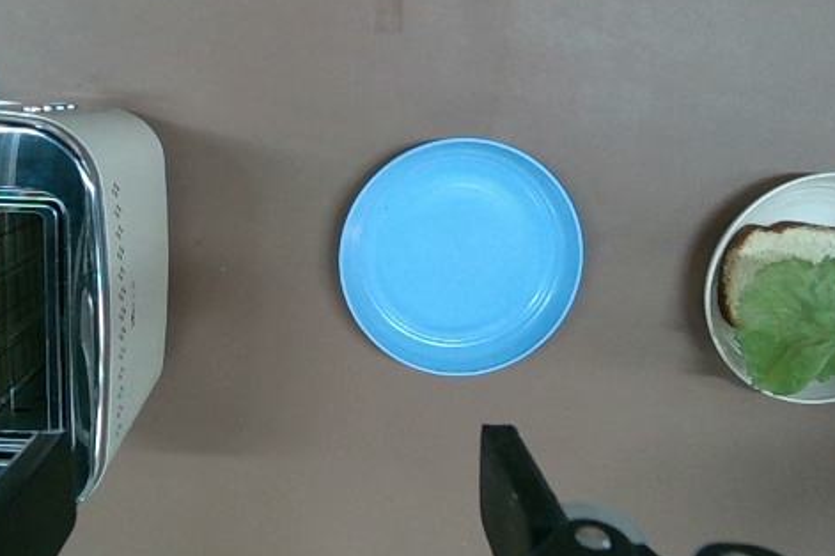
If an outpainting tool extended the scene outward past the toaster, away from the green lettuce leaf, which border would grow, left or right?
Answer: left
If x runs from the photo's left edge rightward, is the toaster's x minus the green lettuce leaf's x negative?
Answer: yes
